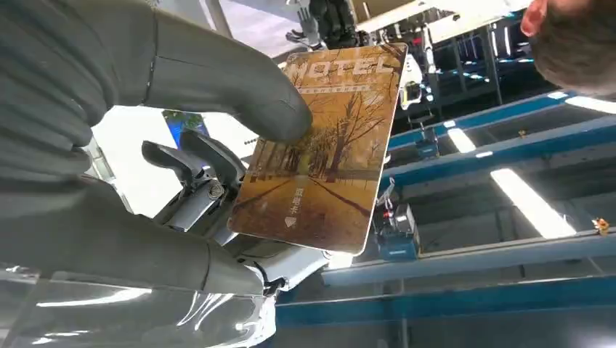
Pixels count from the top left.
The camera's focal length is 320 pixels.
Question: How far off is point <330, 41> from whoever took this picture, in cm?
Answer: 202 centimeters

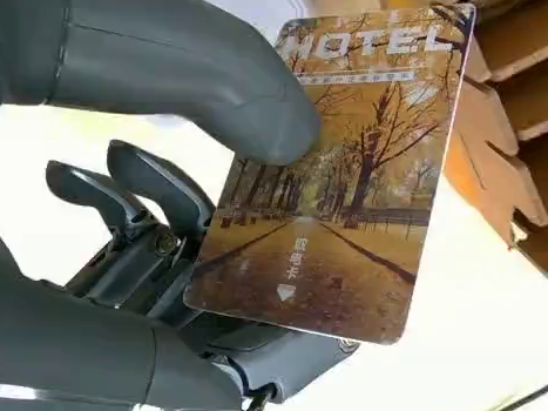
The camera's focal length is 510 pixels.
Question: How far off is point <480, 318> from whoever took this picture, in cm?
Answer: 35 centimeters

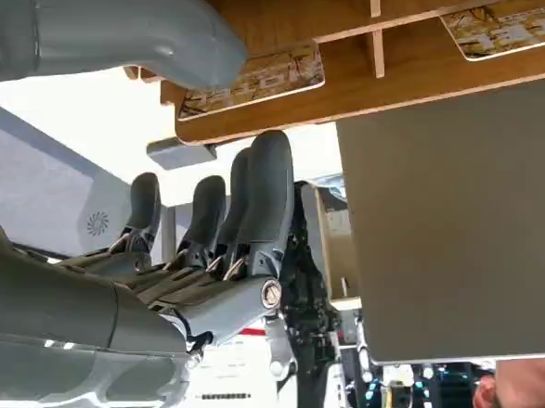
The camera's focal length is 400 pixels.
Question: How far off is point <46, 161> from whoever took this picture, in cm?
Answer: 209 centimeters

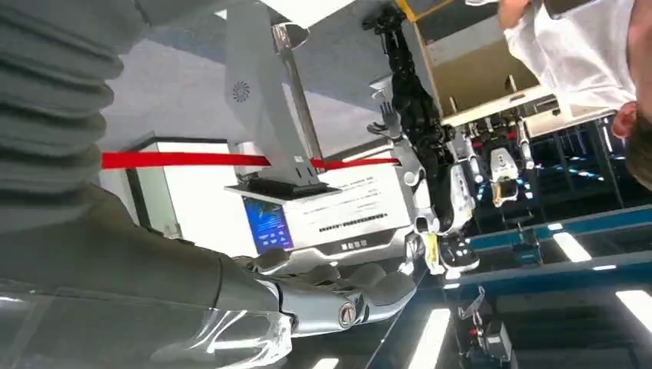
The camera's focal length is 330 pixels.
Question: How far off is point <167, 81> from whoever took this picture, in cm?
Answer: 237 centimeters

